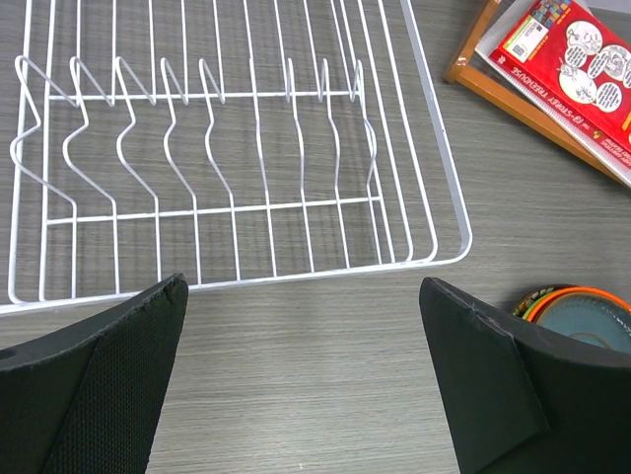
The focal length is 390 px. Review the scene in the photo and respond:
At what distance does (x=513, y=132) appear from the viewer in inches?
16.73

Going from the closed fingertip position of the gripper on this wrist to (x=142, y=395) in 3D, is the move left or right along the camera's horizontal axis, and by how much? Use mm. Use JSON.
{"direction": "left", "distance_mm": 46}

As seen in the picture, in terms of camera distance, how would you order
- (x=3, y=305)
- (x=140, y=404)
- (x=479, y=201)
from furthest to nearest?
(x=479, y=201)
(x=3, y=305)
(x=140, y=404)

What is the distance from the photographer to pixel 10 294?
11.34 inches

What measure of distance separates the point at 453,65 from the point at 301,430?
0.376 meters

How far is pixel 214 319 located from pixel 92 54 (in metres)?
0.270

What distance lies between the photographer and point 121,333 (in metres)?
0.096

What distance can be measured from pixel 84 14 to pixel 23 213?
20.1 cm

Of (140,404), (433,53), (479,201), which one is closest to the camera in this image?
(140,404)

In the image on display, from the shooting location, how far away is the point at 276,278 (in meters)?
0.305

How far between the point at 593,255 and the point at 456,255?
0.526 feet

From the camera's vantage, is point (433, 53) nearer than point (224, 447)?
No

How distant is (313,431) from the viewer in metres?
0.304

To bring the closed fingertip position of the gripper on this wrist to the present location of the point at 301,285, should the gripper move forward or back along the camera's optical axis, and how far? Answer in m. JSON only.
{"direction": "forward", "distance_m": 0.185}

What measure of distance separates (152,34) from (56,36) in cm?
8.3

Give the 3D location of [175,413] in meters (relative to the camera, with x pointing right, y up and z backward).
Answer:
(-0.106, -0.131, -0.289)

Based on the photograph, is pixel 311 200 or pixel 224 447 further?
pixel 311 200

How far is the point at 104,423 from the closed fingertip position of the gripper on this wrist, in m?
0.080

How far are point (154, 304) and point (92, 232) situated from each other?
23.8cm

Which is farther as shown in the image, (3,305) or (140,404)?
(3,305)

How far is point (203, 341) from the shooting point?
0.306 meters

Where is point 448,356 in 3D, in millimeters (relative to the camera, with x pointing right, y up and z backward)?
(42, -37, -122)

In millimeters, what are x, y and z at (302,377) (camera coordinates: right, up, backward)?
(-12, -112, -313)

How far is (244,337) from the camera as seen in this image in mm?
313

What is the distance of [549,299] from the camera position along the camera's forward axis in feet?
1.125

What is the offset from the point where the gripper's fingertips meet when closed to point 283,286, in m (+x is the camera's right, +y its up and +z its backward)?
(-0.025, -0.022, -0.182)

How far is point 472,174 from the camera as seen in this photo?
400 mm
